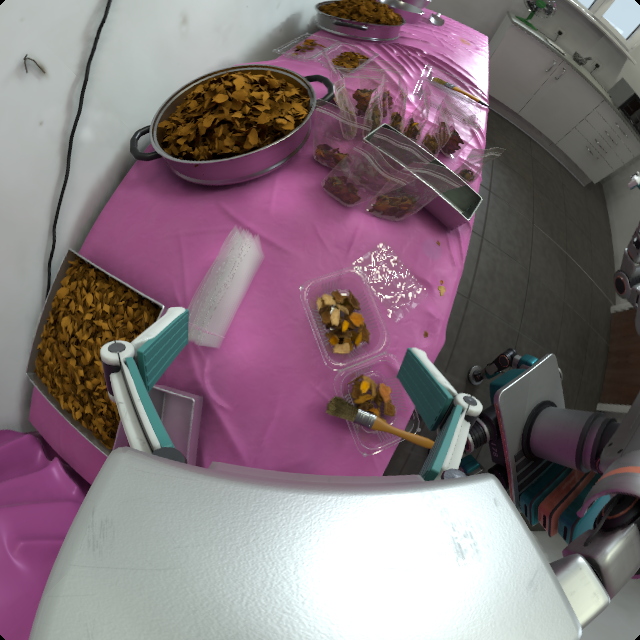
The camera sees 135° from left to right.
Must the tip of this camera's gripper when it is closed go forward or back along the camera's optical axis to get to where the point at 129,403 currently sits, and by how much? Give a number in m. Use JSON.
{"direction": "back", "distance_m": 0.093}

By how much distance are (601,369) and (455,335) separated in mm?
1574

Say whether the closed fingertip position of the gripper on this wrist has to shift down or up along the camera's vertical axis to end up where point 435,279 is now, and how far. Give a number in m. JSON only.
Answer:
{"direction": "up", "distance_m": 0.084}

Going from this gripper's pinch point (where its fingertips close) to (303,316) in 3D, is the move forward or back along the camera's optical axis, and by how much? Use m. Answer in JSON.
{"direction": "forward", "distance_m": 0.228}

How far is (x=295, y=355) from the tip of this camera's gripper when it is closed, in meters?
0.22

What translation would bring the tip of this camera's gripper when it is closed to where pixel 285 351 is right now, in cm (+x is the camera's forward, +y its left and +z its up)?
(21.9, 3.7, -2.9)

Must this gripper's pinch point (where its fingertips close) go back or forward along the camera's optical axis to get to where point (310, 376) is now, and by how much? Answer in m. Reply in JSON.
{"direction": "forward", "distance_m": 0.217}

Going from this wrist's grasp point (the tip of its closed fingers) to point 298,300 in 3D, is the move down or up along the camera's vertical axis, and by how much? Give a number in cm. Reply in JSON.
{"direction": "up", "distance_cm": 4.6}

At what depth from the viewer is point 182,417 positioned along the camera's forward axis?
362 millimetres

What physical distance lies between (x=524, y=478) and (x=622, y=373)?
1.71 metres

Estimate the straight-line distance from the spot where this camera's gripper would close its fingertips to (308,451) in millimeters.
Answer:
269

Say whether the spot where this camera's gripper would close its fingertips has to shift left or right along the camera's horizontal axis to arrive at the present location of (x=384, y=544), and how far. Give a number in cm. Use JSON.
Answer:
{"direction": "right", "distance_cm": 2.5}

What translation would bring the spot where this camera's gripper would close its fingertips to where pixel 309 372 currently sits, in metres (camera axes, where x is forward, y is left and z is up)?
(0.217, 0.002, -0.060)

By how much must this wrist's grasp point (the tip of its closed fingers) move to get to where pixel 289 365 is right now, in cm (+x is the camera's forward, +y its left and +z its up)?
(21.6, 3.1, -4.9)

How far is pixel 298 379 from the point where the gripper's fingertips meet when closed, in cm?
22.6

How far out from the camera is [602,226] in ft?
4.87

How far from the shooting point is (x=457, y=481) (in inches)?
2.06

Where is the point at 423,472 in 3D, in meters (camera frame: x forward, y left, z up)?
(0.086, -0.039, -0.058)

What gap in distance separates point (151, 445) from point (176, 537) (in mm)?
43

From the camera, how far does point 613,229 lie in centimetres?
146.6
